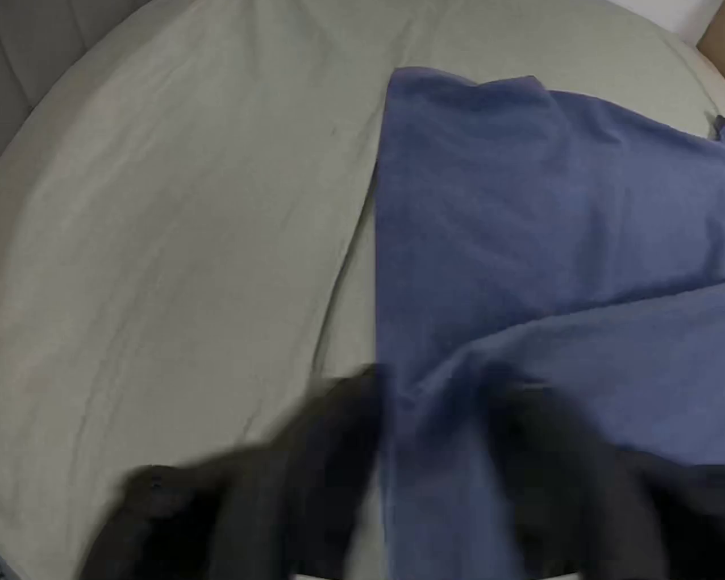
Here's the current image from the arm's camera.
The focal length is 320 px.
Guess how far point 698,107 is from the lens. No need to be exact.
Approximately 24 cm.
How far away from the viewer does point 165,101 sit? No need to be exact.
Its depth is about 23 cm.
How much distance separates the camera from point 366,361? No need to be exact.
It's about 15 cm away.
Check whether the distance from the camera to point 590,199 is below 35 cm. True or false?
True
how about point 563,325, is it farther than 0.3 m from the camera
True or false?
False
